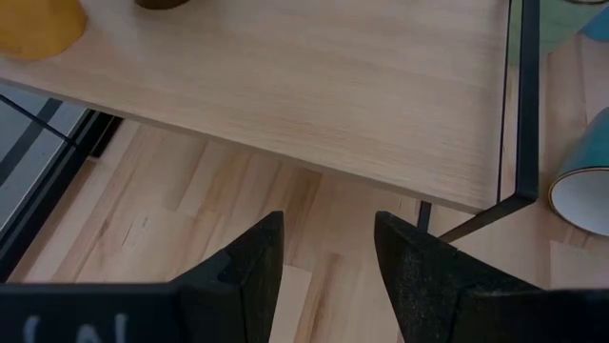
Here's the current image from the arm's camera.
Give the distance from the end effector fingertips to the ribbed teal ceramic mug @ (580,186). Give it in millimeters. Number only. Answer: 324
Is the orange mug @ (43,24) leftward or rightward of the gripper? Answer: left
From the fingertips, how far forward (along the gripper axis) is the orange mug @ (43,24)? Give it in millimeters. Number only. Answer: 145
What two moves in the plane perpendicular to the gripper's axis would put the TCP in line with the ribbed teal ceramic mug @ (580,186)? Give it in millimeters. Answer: right: 260, down: 59
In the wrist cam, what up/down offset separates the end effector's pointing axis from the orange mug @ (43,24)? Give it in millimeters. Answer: up: 82
